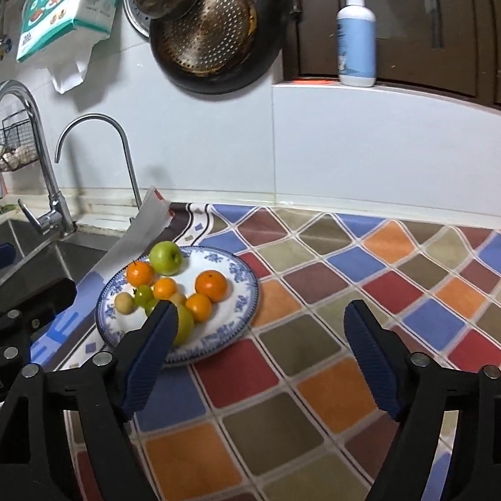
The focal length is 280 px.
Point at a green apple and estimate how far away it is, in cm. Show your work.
Pixel: (166, 257)
Opposite edges: (148, 258), (184, 258)
Size in pixels = 184 − 148 = 36 px
Actual size ≈ 5.1 cm
Distance = focal length × actual size ÷ size in pixels = 280 × 5.1 ÷ 36 = 39.7 cm
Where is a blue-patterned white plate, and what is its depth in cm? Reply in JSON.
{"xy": [246, 278], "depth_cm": 36.3}
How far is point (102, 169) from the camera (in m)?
0.550
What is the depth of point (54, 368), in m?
0.229
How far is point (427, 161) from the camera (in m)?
0.379
